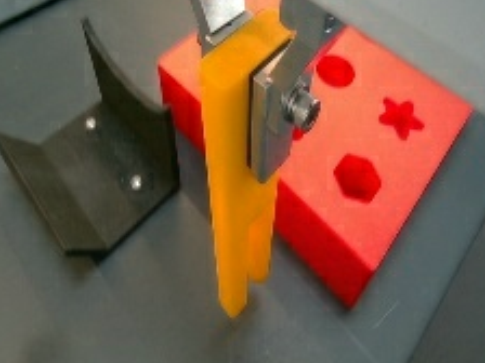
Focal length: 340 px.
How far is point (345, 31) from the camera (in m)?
0.338
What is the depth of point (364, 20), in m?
0.071
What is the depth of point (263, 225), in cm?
20.0
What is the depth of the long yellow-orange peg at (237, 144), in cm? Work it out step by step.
True span: about 14.5 cm
Endpoints: (224, 307), (247, 25)
Apparent span = sqrt((247 - 224)^2 + (307 - 25)^2) = 283 px
Distance = focal length * true span / apparent span = 340 * 14.5 / 283 = 17.4 cm
